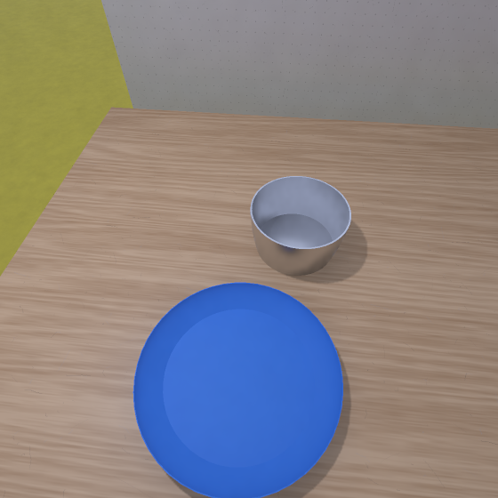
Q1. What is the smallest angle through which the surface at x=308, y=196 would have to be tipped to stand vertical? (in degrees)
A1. 6

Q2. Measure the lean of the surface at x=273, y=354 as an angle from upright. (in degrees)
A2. 90

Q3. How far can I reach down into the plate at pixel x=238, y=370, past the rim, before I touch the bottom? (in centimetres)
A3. 2.6

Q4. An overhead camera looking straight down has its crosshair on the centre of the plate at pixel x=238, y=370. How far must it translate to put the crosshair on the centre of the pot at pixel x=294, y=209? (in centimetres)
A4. 23.3

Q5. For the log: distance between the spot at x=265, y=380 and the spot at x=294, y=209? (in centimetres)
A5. 29.0

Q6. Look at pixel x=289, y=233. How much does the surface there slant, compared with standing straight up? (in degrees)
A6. 90

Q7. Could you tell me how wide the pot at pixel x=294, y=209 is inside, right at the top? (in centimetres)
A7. 14.2

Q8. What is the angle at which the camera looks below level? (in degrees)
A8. 53

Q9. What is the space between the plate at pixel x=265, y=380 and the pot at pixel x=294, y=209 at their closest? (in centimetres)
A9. 4.1

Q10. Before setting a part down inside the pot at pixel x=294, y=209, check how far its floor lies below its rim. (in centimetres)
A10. 7.6

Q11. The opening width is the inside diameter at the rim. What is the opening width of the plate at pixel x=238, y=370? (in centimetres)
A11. 24.4

